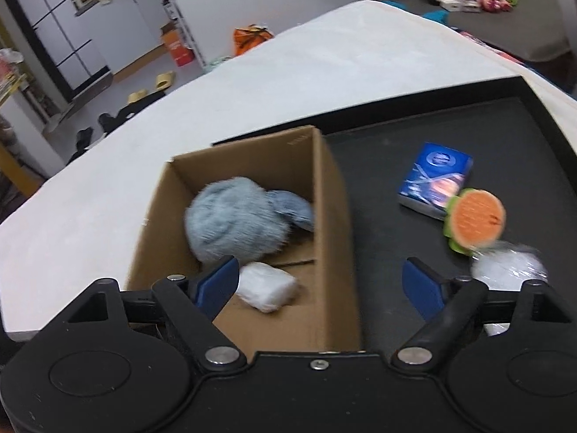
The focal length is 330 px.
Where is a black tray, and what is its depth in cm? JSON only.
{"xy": [497, 121], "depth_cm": 30.8}
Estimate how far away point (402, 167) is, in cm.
30.8
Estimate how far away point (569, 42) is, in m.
0.40
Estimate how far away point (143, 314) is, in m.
0.08
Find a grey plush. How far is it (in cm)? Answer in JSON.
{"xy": [231, 218], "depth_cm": 23.2}
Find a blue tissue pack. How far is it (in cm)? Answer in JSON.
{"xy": [436, 178], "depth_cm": 26.6}
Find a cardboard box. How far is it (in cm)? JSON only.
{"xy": [294, 159], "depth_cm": 26.1}
